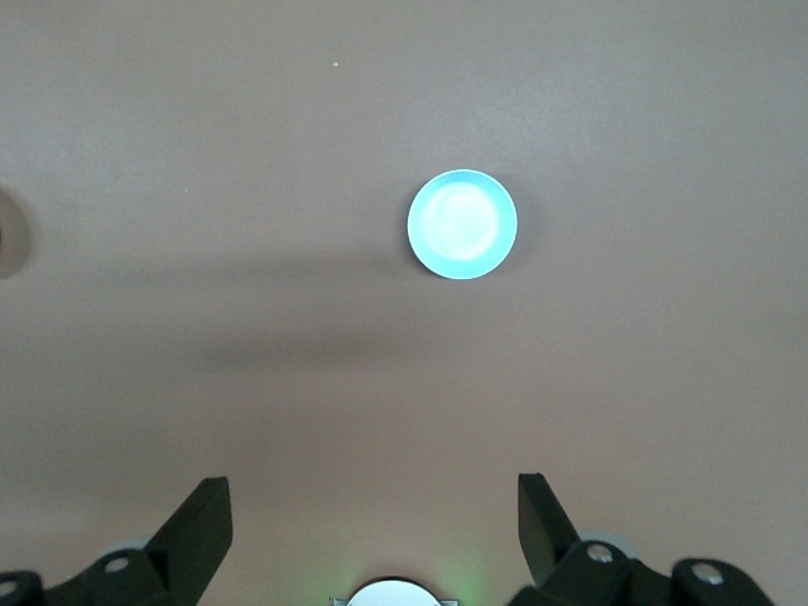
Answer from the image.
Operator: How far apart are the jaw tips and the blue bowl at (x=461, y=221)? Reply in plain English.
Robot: The Euclidean distance from the gripper fingertips to the blue bowl at (x=461, y=221) is 44.7 cm.
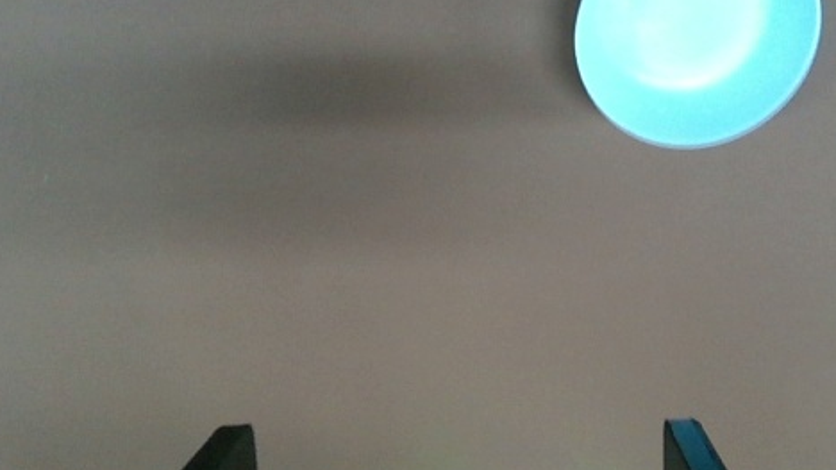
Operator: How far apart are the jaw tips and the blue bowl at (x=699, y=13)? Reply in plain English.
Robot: The Euclidean distance from the gripper fingertips to the blue bowl at (x=699, y=13) is 28.5 cm.
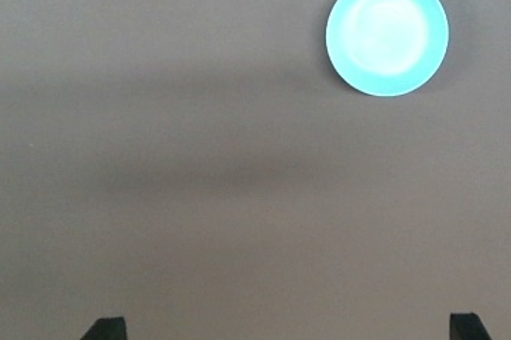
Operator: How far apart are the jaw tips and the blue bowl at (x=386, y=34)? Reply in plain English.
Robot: The Euclidean distance from the gripper fingertips to the blue bowl at (x=386, y=34) is 44.7 cm.
